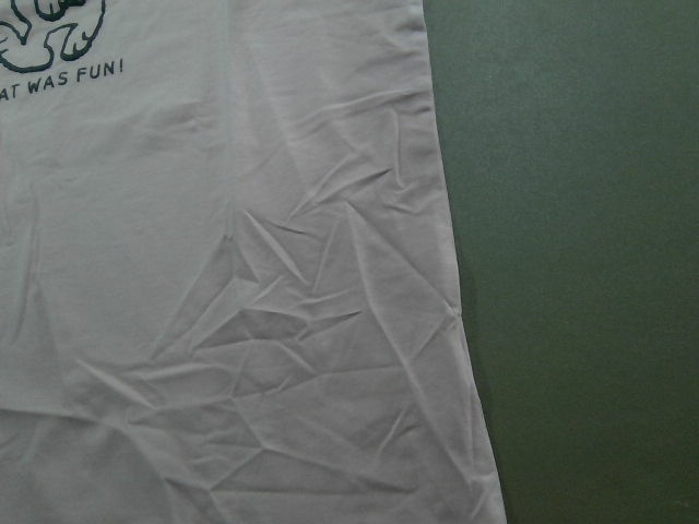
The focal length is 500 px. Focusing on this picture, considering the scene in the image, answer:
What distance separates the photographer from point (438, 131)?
10.20 inches

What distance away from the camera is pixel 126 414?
0.252 m

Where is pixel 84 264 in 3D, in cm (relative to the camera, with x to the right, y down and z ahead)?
(-14.7, 0.2, 28.0)

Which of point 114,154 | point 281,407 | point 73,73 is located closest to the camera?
point 281,407

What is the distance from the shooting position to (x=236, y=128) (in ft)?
0.927

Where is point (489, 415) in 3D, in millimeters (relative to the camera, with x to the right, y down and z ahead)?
(60, 67, 219)

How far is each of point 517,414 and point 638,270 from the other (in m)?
0.083

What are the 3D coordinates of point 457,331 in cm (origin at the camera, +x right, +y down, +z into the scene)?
(4.8, 3.2, 22.9)

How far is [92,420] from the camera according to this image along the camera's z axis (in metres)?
0.254

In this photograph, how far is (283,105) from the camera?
28.0 centimetres

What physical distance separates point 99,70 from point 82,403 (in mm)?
201

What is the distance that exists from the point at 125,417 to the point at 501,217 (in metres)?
0.209

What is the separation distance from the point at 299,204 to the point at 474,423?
13.5 cm

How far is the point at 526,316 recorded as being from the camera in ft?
0.743

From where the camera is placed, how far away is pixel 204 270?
264 mm

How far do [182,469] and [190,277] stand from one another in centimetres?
9.4

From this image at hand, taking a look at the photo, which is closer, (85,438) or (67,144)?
(85,438)

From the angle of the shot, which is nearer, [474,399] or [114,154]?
[474,399]

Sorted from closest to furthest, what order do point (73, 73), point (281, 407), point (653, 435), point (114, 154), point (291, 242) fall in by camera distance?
point (653, 435)
point (281, 407)
point (291, 242)
point (114, 154)
point (73, 73)

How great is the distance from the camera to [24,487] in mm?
252

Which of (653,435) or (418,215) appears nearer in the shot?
(653,435)

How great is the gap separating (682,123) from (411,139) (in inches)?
4.96

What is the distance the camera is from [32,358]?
27.1cm
